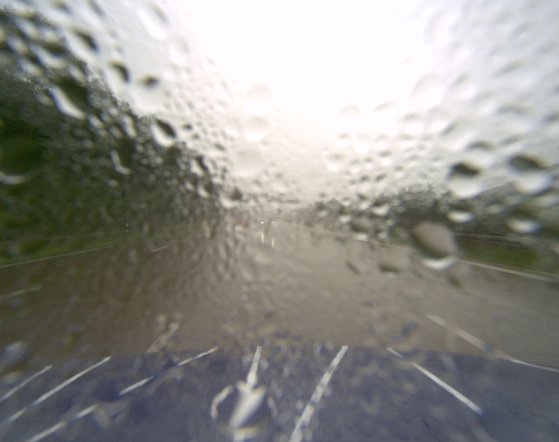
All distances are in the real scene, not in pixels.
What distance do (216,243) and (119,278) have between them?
30.7ft

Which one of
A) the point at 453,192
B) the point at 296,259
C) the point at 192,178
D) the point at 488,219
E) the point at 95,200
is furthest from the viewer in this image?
the point at 192,178

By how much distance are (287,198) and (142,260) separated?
187 ft

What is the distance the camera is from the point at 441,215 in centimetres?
4879

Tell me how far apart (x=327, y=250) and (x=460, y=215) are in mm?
42924

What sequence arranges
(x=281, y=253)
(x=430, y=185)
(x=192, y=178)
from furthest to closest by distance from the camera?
1. (x=192, y=178)
2. (x=430, y=185)
3. (x=281, y=253)

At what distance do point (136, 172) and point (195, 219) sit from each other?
15320mm

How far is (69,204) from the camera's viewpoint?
18256mm

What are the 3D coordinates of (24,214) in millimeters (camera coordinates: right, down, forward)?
(-16393, -408, 14901)

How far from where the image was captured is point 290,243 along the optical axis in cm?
337

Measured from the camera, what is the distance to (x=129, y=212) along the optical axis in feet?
87.3

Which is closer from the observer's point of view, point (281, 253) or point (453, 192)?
point (281, 253)

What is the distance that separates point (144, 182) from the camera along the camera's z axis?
137 ft

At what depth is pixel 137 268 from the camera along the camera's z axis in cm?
852

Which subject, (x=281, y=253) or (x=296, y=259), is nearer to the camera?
(x=296, y=259)

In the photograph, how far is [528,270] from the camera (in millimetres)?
7499

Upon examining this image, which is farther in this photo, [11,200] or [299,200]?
[299,200]

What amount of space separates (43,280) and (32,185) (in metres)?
19.8

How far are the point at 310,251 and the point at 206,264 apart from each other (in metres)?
5.71

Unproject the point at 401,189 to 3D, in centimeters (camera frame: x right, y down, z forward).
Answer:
(2681, -705, 5888)

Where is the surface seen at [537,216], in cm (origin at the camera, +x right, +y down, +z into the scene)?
(3228, -59, 3471)

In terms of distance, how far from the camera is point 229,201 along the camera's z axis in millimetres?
65523

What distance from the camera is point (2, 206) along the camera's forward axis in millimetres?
13732
